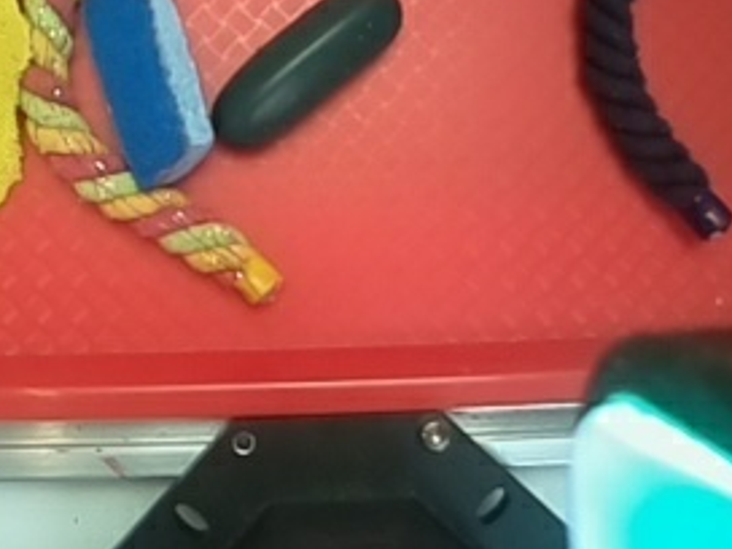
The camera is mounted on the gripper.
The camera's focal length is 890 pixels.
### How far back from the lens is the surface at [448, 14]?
29.9 centimetres

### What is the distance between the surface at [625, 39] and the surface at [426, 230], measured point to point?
9.1 centimetres

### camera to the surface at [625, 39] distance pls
29.5 centimetres

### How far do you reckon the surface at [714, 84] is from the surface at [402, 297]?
13.1 centimetres

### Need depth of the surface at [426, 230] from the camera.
30.0 centimetres

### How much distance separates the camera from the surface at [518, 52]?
30.3 centimetres

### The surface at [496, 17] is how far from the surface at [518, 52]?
1.4 centimetres

